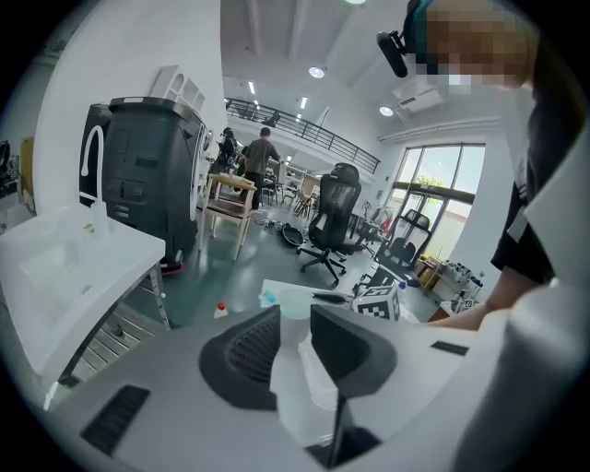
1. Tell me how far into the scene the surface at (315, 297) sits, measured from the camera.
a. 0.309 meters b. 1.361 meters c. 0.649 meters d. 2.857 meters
a
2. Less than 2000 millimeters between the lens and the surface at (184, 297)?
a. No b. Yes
b
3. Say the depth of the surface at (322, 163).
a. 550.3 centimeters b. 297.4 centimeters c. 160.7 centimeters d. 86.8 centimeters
a
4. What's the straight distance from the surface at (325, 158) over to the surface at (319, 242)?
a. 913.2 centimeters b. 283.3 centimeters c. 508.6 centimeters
c
